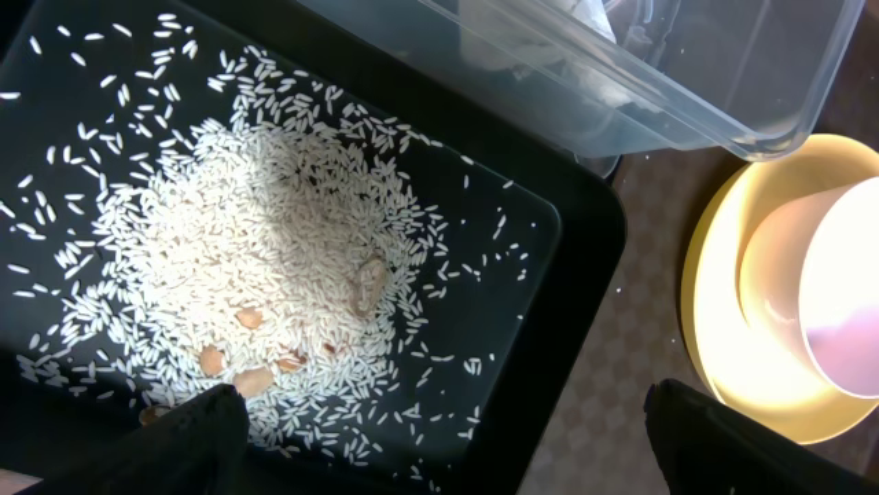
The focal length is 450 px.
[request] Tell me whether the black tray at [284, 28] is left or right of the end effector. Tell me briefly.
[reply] Confirmed: left.
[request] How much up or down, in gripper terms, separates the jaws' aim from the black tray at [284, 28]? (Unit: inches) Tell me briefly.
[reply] Offset is 2.9 inches up.
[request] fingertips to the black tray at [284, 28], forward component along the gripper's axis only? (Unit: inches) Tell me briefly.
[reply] 5.2 inches ahead.
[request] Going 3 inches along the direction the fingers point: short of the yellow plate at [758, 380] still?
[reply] yes
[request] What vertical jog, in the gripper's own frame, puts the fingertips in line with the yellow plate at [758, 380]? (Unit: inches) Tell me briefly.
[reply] Move the gripper 4.9 inches down.
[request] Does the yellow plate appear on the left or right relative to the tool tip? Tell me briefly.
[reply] From what I can see, right.
